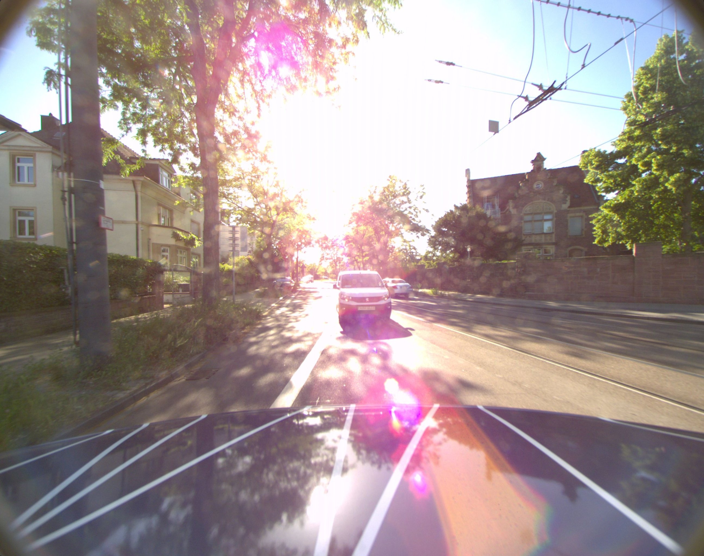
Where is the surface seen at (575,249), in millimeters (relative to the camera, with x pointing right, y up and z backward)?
(31446, 4405, -35043)

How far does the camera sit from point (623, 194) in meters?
15.8

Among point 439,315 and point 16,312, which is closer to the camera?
point 16,312

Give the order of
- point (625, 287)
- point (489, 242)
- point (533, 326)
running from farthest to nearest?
point (489, 242) > point (625, 287) > point (533, 326)

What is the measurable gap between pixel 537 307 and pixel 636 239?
12.5 metres

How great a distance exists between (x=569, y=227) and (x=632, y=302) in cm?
3094

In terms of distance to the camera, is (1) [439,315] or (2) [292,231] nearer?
(1) [439,315]

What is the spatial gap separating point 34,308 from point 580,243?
1933 inches

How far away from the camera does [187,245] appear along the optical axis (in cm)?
1997

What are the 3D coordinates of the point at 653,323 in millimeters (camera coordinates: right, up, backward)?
(10048, -1433, -8286)

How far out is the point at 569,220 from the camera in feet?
115

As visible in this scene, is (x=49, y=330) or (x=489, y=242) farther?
(x=489, y=242)

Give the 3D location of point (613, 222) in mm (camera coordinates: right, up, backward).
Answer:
(17420, 3896, -16578)

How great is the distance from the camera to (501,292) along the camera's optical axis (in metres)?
16.3

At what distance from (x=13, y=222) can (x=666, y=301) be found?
34.5 m

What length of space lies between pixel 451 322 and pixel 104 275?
11.3m

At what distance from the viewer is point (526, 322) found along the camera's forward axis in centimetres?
887

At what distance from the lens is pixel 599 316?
9.48 metres

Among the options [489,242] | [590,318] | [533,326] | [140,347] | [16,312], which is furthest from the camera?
[489,242]

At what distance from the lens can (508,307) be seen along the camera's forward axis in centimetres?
1270

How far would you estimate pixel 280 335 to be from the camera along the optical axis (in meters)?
7.26

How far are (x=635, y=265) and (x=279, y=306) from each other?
17.6 meters

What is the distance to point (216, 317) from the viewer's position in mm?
6833
